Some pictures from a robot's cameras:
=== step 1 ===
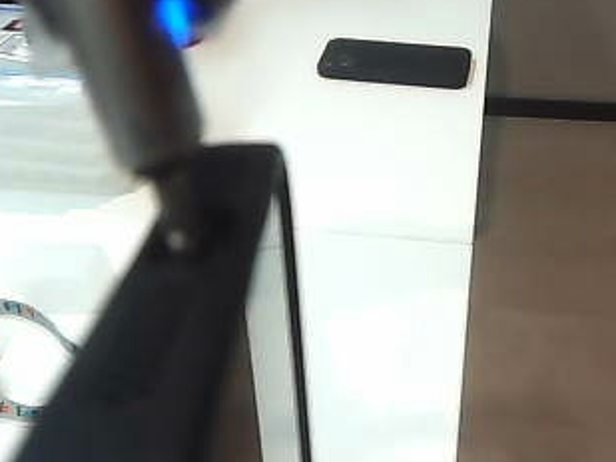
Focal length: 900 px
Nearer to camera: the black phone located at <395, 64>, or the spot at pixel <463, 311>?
The spot at pixel <463, 311>
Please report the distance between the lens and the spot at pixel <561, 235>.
204.1 cm
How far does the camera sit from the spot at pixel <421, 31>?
110.8 cm
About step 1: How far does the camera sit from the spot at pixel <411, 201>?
81.2 cm
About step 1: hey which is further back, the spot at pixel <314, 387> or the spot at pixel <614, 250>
The spot at pixel <614, 250>
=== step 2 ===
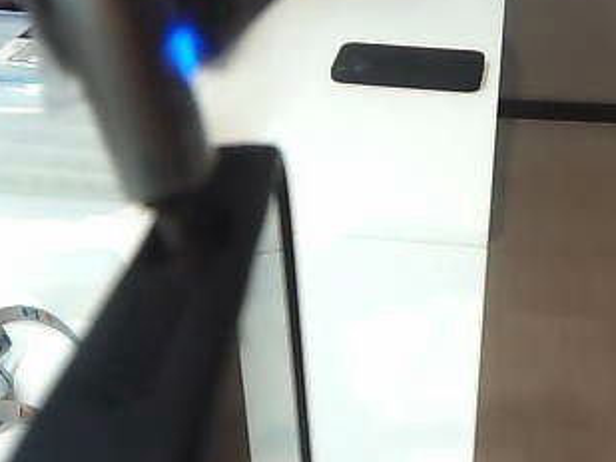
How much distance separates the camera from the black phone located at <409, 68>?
102.2 cm
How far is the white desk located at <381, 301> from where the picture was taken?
70.9 cm
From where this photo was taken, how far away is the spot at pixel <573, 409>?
160.4 cm
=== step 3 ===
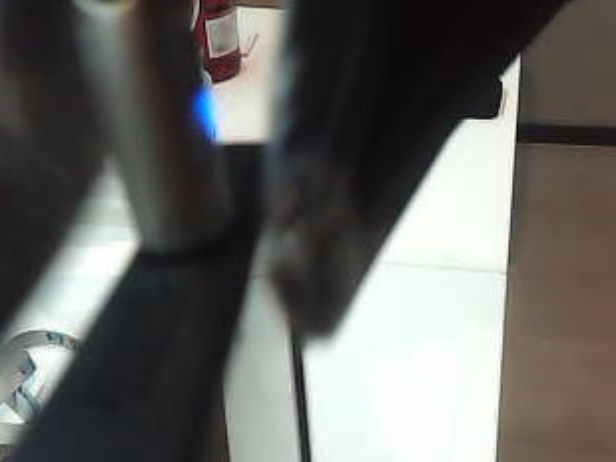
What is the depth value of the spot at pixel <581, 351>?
177.6 cm
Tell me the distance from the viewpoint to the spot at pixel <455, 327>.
70.5 cm
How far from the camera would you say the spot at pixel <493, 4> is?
12.0 cm
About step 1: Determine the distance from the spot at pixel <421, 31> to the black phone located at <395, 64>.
11.1 cm
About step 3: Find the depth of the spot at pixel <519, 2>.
12.3 cm
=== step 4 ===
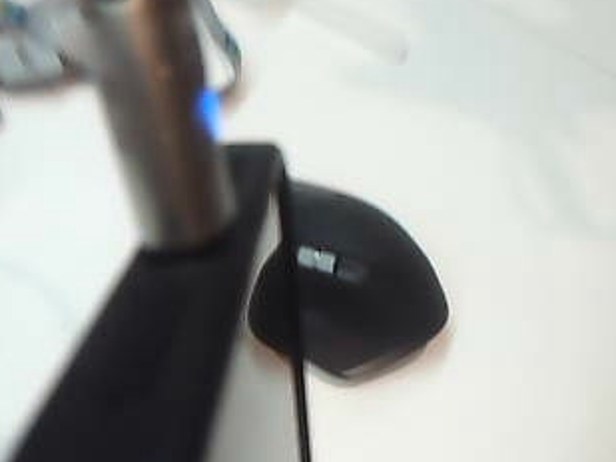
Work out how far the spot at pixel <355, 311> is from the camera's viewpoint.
39.4 cm
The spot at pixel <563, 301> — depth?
47.2 cm
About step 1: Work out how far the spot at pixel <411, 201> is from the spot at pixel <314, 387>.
24.5 cm
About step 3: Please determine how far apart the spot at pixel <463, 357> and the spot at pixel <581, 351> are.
119.1 cm
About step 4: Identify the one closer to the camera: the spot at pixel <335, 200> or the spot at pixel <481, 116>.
The spot at pixel <335, 200>
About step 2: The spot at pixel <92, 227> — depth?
81.1 cm
